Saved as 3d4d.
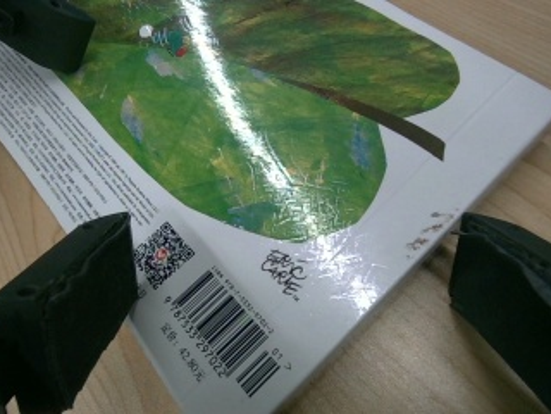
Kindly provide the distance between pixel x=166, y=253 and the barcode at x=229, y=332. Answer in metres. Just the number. 0.025
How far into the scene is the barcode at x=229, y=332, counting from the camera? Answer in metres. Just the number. 0.080
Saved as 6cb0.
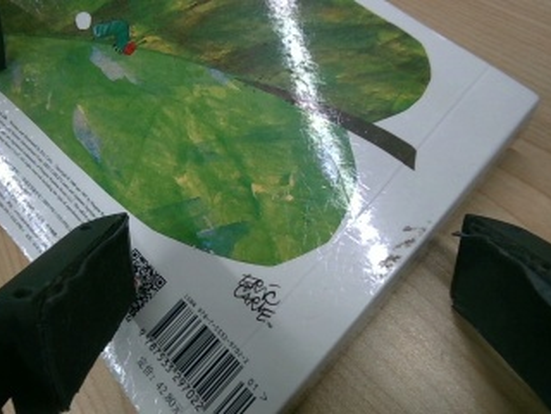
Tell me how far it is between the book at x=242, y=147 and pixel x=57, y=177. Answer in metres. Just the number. 0.051
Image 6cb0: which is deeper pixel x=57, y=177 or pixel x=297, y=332 pixel x=57, y=177
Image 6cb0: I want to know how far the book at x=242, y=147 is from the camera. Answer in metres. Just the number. 0.095
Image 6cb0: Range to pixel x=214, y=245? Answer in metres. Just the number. 0.088
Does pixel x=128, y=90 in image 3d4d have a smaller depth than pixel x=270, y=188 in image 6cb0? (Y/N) N
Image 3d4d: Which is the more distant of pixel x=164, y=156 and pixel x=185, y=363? pixel x=164, y=156
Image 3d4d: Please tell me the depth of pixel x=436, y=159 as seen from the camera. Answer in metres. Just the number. 0.089
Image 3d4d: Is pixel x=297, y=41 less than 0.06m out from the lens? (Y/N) N
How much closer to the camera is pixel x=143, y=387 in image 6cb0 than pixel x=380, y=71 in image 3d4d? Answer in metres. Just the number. 0.021
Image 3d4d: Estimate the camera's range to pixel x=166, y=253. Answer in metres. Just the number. 0.090
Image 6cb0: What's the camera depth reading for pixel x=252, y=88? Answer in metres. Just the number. 0.100
